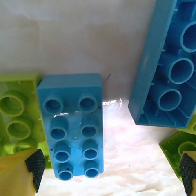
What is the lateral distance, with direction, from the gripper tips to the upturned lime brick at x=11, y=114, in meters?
0.05 meters left
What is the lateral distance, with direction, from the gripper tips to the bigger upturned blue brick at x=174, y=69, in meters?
0.03 meters right
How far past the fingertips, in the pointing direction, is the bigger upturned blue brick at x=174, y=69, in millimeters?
13 millimeters
